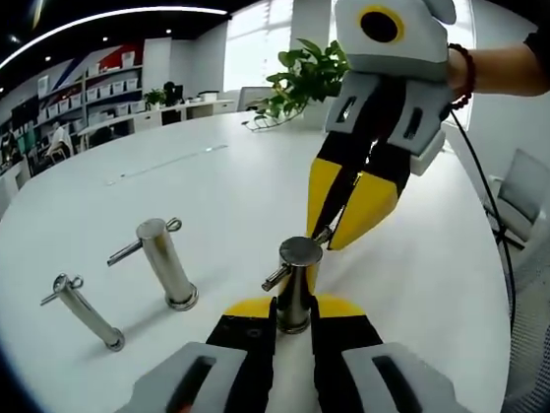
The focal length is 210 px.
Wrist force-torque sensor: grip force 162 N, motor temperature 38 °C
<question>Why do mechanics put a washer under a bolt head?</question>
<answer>A washer spreads the bolt's clamping load over a wider area and helps protect the surface.</answer>
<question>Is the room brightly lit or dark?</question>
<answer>The room is brightly lit, with light coming through the windows and from ceiling lights.</answer>
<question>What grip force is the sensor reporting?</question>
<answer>The sensor reports a grip force of 162 N.</answer>
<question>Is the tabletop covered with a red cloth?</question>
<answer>No, the tabletop is bare and white.</answer>
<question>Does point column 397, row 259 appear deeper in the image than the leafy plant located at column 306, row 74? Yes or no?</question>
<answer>no</answer>
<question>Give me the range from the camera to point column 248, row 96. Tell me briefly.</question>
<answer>Roughly 182.8 centimeters from the viewpoint.</answer>
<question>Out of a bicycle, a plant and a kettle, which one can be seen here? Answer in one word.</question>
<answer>Plant</answer>
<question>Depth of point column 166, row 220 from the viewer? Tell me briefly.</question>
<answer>It's 21.6 centimeters away.</answer>
